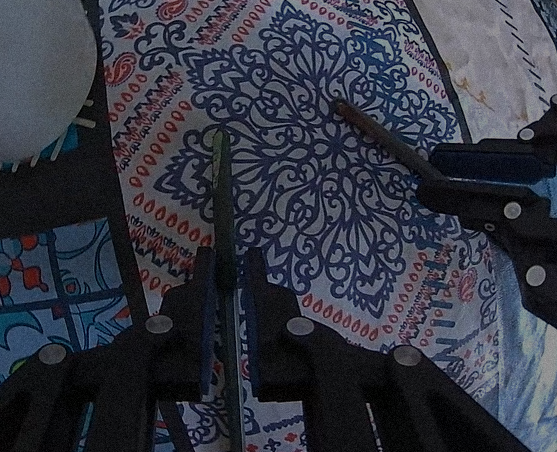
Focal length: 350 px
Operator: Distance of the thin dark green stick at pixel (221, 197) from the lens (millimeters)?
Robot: 131 millimetres
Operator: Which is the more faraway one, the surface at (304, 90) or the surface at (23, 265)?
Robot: the surface at (304, 90)
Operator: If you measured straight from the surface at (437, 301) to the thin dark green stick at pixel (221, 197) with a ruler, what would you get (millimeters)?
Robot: 114 millimetres
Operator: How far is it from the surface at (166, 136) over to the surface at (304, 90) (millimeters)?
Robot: 63 millimetres
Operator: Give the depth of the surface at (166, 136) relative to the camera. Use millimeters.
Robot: 128 millimetres
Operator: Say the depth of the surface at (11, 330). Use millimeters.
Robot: 110 millimetres
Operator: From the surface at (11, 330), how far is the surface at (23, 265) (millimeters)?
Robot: 31 millimetres
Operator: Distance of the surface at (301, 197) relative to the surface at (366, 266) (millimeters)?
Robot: 41 millimetres
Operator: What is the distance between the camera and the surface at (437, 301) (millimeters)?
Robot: 153 millimetres
